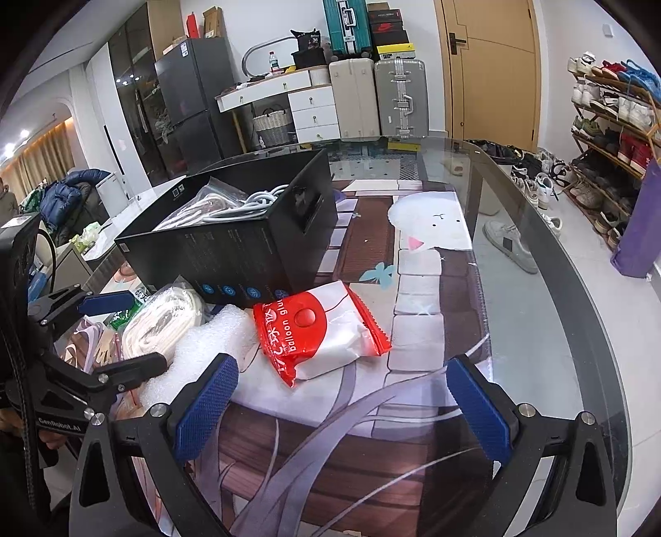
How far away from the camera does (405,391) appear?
0.403ft

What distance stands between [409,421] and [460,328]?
0.07 meters

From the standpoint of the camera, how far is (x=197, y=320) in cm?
15.5

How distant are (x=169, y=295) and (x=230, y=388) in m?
0.11

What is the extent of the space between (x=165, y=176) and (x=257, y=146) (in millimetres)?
1277

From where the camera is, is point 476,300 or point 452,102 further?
point 452,102

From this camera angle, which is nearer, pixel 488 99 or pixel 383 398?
pixel 383 398

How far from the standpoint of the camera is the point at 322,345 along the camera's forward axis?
4.96 inches

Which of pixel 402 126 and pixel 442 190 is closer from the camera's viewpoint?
pixel 442 190

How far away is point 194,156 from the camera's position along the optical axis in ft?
6.26

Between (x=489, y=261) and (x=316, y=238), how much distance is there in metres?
0.14

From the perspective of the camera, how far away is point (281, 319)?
0.14m

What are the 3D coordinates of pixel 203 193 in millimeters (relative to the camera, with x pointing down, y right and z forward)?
(-97, -145, 224)

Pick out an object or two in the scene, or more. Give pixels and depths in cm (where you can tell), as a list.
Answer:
- shoe rack [612, 124]
- red-and-white packet [318, 331]: 13.2 cm
- printed mat [422, 256]: 19.3 cm

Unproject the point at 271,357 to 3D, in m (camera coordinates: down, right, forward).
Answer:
(0.038, -0.039, 0.129)

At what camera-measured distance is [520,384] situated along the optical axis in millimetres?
113

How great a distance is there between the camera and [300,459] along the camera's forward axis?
0.10 metres

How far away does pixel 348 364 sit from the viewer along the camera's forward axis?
0.13 meters
